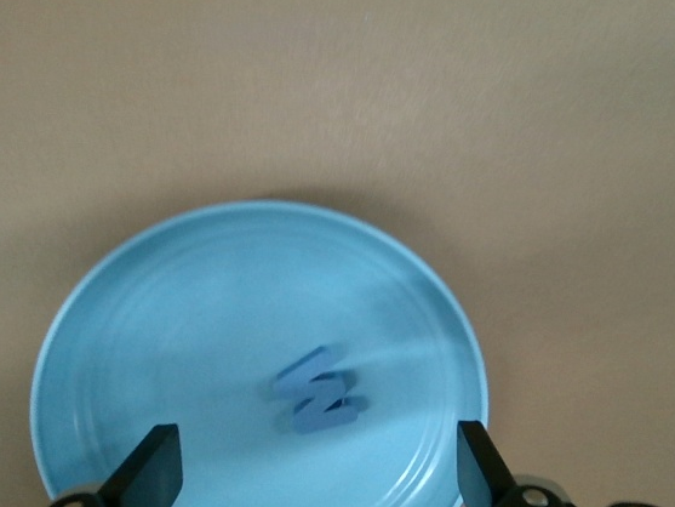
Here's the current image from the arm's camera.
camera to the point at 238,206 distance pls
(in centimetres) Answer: 18.9
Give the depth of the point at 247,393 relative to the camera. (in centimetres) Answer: 22.0
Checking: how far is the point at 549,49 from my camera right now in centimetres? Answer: 20.9
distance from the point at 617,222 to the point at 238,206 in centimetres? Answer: 18.0
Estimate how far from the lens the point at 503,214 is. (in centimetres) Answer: 22.0
